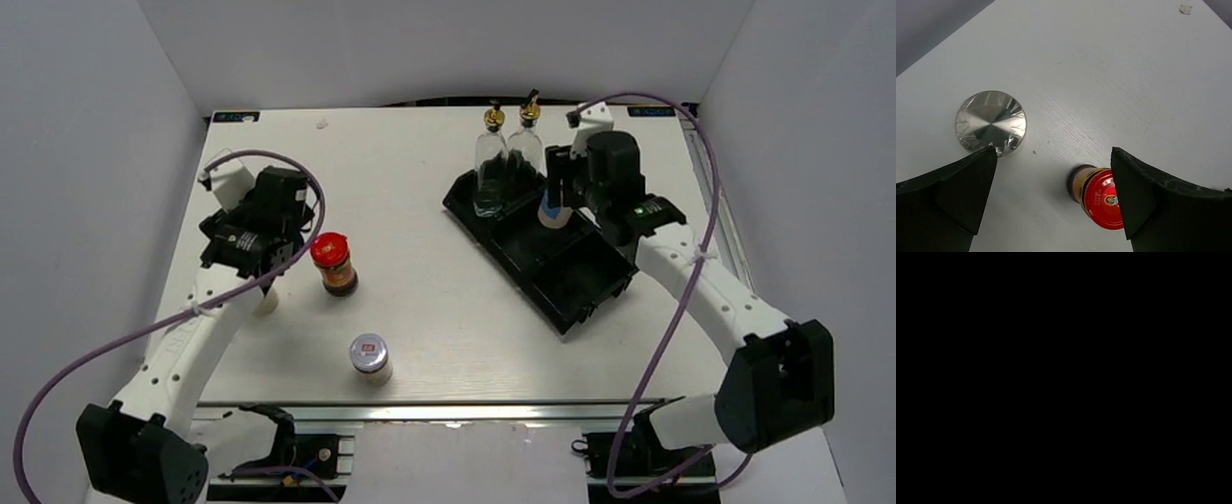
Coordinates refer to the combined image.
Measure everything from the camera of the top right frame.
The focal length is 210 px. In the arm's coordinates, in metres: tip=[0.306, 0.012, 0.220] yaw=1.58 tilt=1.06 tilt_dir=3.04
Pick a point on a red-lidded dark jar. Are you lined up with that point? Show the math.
Red-lidded dark jar: pixel (1103, 198)
Going straight down, the gripper lands at: (1033, 157)
Gap right in the image ≈ 0.069 m
Gap up in the image ≈ -0.048 m
Image right, in the arm's axes = (cos(yaw), sin(yaw)) = (cos(1.58), sin(1.58)) = (-0.009, 1.000)
Image up, in the arm's axes = (-sin(yaw), cos(yaw)) = (-1.000, -0.009)
Move = gap right * image right + gap up * image up = 0.069 * (-0.009, 1.000) + (-0.048) * (-1.000, -0.009) = (0.047, 0.069) m
Target = tip + move = (0.306, 0.012) + (0.047, 0.069) = (0.353, 0.081) m
Distance to move = sqrt(0.047^2 + 0.069^2) = 0.083 m
Lined up (within 0.02 m)? 0.083 >= 0.02, so no
